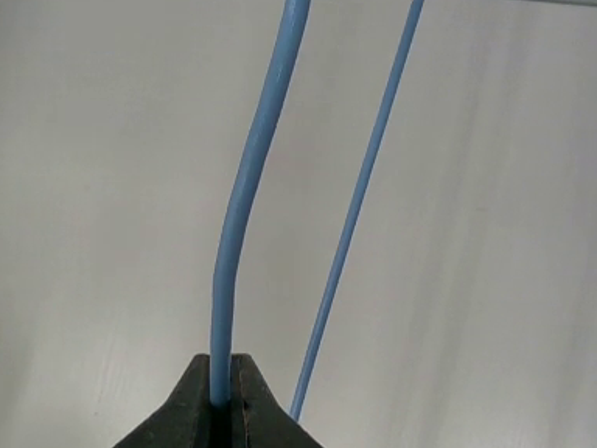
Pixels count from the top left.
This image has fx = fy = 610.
(1) Looking at this photo, what's the depth of point 255,422 (centimetres)? Reply in plain English.
Solution: Point 255,422 appears at a camera distance of 9.5 centimetres.
(2) Tell me: point 580,409 or point 372,114, which is nearer the camera? Reply in plain English.
Solution: Between point 580,409 and point 372,114, the one more in the foreground is point 580,409.
(3) Could you tell me how far apart point 210,366 and point 580,409 really are (centimetres)? Reply in plain English.
Solution: The straight-line distance between point 210,366 and point 580,409 is 40.6 centimetres.
(4) Measure point 372,114 to point 235,77, straight line. Measure in centimetres. Reply in plain English.
Solution: The straight-line distance between point 372,114 and point 235,77 is 13.1 centimetres.
